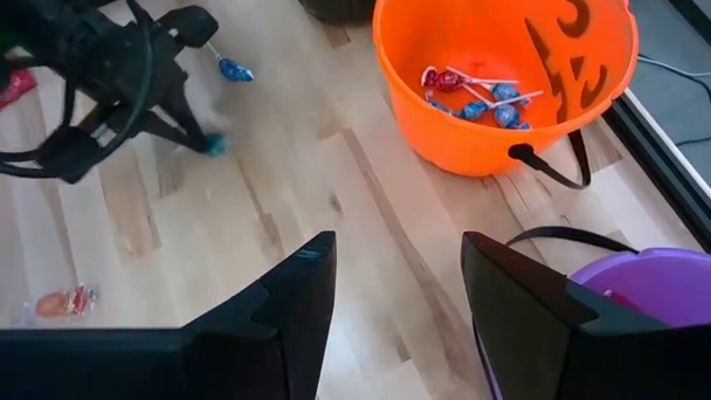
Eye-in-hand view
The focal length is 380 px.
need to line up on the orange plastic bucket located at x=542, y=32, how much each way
14.1 cm to the right and 6.6 cm up
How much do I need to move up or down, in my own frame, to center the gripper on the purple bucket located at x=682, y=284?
8.1 cm down
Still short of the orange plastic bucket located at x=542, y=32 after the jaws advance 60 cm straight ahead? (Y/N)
N
